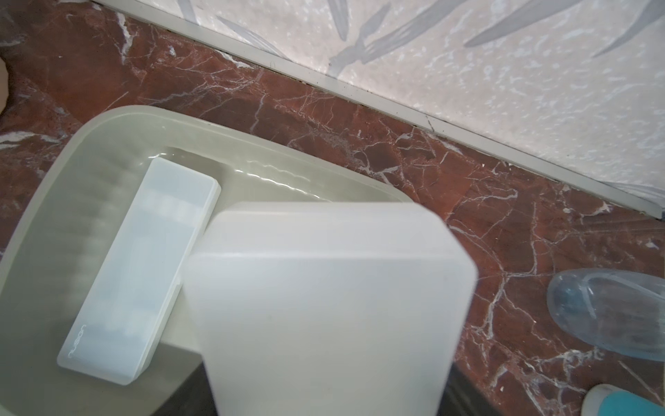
Compute the depth of point (355, 61) in camera coordinates. 12.2 inches.
closer one? point (329, 196) / point (468, 163) Point (329, 196).
Depth to point (461, 107), please. 12.9 inches.
Say the depth of point (299, 43). 12.0 inches.
